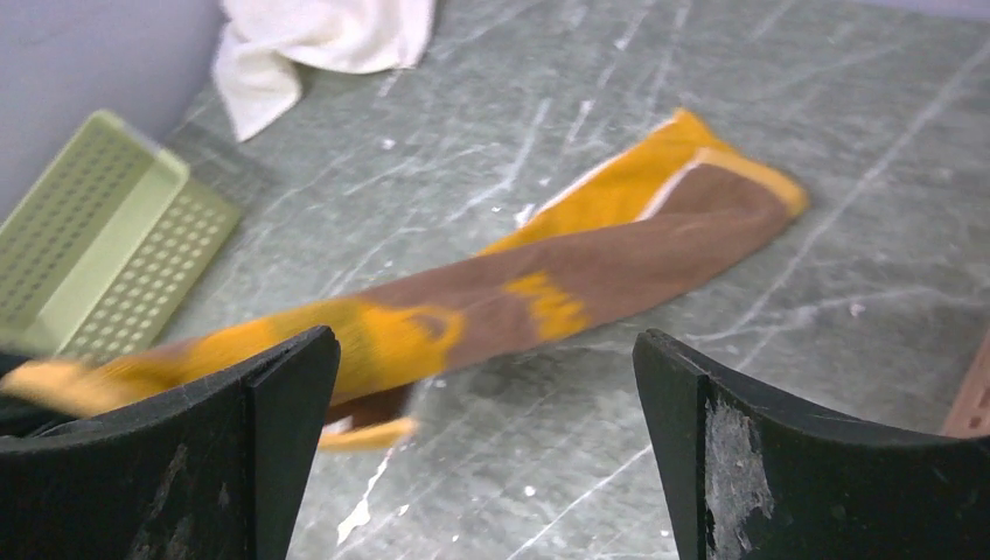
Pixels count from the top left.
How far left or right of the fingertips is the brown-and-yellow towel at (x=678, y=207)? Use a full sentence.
For the fingers to line up with the brown-and-yellow towel at (x=678, y=207), the hand should shift 14.2 cm right.
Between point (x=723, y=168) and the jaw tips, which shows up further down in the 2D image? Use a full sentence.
The jaw tips are further down in the 2D image.
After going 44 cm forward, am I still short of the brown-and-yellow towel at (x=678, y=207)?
no
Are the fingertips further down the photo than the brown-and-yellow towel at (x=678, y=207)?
Yes.
